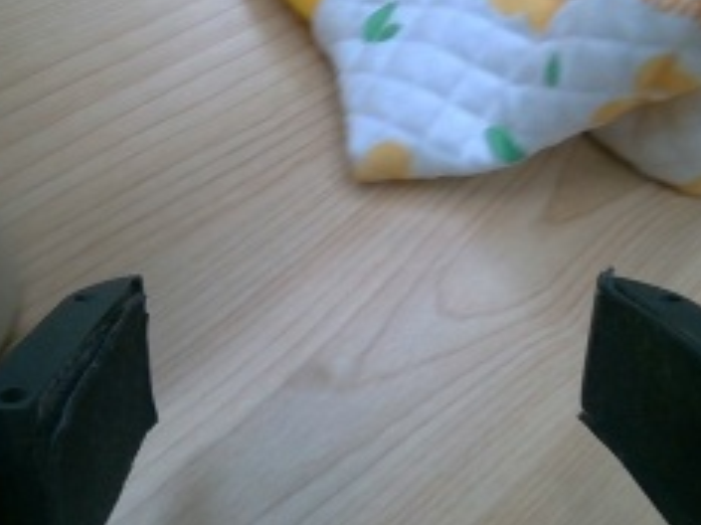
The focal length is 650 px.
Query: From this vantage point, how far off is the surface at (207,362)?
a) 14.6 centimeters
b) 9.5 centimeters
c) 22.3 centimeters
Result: a
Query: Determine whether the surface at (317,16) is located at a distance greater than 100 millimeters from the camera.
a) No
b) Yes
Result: b
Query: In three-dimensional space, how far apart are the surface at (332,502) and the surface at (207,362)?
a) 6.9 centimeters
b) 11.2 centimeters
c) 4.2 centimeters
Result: c
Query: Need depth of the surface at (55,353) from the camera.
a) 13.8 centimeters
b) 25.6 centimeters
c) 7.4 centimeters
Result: c
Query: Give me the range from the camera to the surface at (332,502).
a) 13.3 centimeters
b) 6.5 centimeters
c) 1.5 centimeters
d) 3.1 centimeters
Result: a
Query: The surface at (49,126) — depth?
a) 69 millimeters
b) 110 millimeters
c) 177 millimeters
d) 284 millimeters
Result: c
